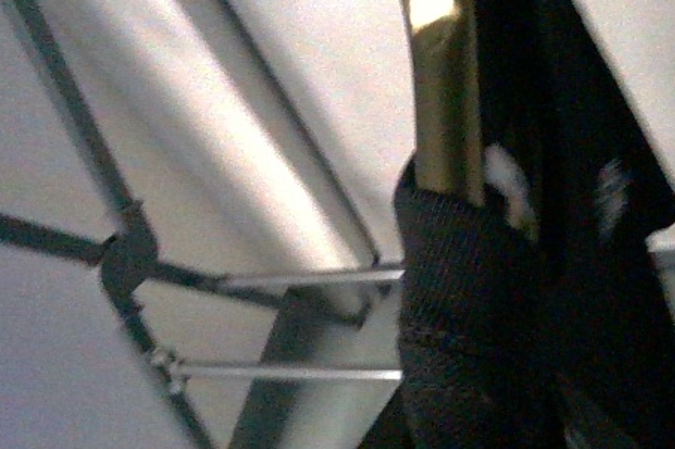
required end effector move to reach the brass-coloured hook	left by 0.00 m / up by 0.05 m / forward by 0.01 m
